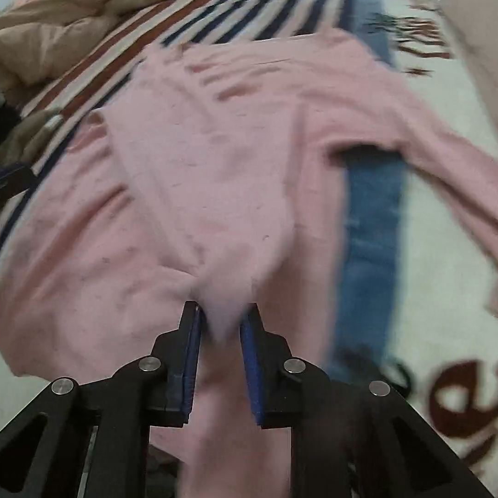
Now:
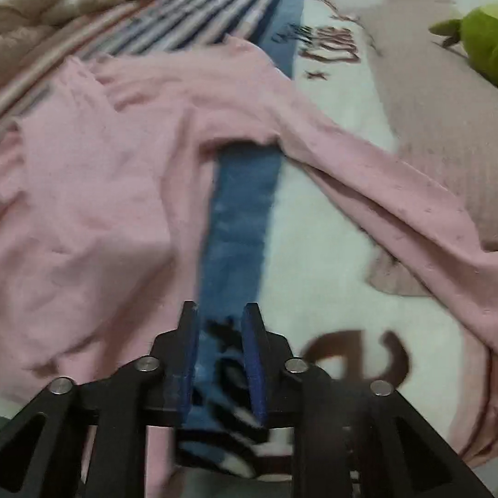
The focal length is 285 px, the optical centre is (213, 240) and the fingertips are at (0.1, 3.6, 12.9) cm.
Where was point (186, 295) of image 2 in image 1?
[320, 319]
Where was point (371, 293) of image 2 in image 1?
[492, 322]
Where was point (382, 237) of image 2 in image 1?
out of view
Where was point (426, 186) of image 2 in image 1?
out of view
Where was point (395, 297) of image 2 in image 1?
out of view
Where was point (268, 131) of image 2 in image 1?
[393, 135]
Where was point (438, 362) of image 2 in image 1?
out of view
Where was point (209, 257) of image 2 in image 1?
[345, 277]
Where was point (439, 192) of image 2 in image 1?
out of view
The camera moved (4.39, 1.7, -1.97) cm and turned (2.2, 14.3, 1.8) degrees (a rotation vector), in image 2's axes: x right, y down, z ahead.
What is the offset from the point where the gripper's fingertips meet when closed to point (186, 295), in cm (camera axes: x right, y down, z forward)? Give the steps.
In image 1: (320, 319)
Lens distortion: too large to triangulate
Depth ~ 18.7 cm
Right of the camera = (x - centre x) * depth / focal length = (186 - 213) * 18.7 / 285 = -1.8 cm
Down from the camera = (y - centre y) * depth / focal length = (295 - 240) * 18.7 / 285 = 3.6 cm
Offset = (right, down, depth) - fingertips = (-1.8, 3.6, 18.7) - (0.1, 3.6, 12.9) = (-1.9, 0.0, 5.8) cm
Between the fingers? no
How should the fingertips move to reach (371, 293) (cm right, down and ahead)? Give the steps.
In image 1: (492, 322)
Lens distortion: too large to triangulate
Depth ~ 17.2 cm
Right of the camera ~ 11.0 cm
Down from the camera ~ 3.7 cm
Offset = (right, down, depth) - fingertips = (11.0, 3.7, 17.2) - (0.1, 3.6, 12.9) = (10.9, 0.1, 4.3) cm
Between the fingers? no
